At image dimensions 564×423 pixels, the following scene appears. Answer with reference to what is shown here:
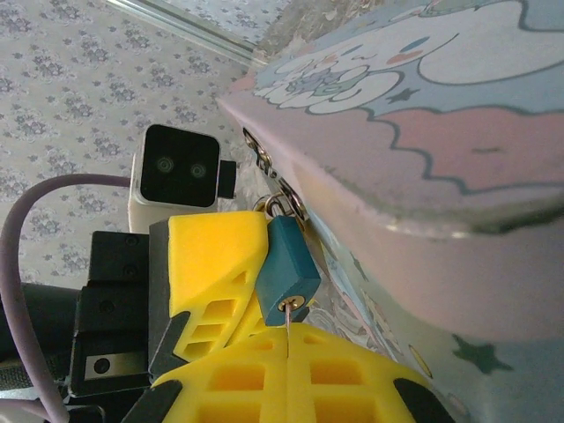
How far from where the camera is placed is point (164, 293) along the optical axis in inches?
4.50

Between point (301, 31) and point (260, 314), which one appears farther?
point (301, 31)

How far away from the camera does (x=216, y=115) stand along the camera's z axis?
0.78m

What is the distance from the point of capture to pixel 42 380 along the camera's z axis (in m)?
0.15

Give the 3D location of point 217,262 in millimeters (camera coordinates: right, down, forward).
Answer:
(-20, 16, 107)

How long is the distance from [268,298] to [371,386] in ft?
0.16

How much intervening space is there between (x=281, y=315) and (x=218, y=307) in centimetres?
2.3

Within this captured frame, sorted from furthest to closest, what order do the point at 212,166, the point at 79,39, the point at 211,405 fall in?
the point at 79,39 → the point at 212,166 → the point at 211,405

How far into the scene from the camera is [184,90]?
74.5 centimetres

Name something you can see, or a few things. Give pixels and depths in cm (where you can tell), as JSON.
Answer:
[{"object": "padlock", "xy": [286, 265], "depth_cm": 9.9}, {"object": "key", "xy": [288, 320]}]

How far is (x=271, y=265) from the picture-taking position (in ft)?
0.34

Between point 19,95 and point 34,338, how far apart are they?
0.66 meters

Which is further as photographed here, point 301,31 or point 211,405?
point 301,31

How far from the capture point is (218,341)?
4.97 inches

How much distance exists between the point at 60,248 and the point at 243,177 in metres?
0.39

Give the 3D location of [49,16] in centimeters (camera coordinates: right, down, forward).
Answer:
(-43.7, -36.7, 63.9)

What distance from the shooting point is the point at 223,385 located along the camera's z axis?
7.3 centimetres

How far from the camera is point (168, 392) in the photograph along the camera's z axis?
60mm
